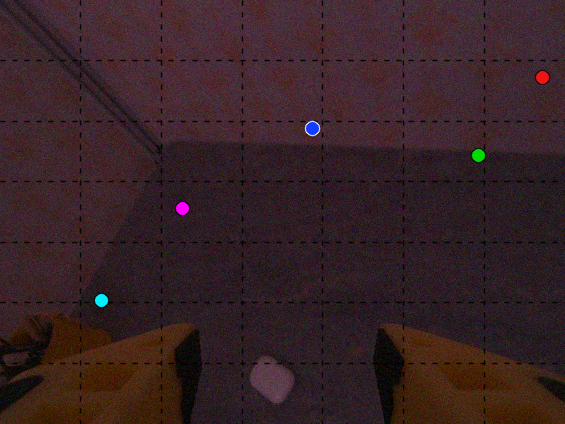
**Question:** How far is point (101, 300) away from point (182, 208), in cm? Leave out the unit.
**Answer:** 22.9

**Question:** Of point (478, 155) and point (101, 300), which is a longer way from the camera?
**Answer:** point (101, 300)

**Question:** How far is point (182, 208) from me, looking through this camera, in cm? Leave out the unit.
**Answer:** 70.3

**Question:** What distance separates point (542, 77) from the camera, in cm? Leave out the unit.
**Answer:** 41.1

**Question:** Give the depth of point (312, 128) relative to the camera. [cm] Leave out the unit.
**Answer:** 63.1

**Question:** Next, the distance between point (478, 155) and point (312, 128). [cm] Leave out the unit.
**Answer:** 27.9

